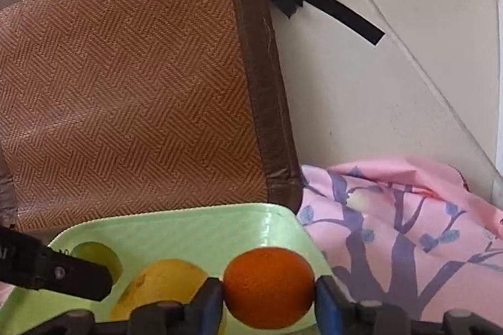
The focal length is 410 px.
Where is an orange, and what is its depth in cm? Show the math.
Position in the image: (269, 287)
Edges: (268, 247), (268, 329)
Apparent size = 329 − 247 = 82 px
Actual size ≈ 2.9 cm
Depth = focal length × actual size / apparent size = 410 × 2.9 / 82 = 14.5 cm
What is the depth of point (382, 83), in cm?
43.0
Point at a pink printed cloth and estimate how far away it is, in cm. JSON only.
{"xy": [497, 286], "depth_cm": 25.2}
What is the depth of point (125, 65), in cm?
41.1
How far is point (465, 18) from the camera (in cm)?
40.3
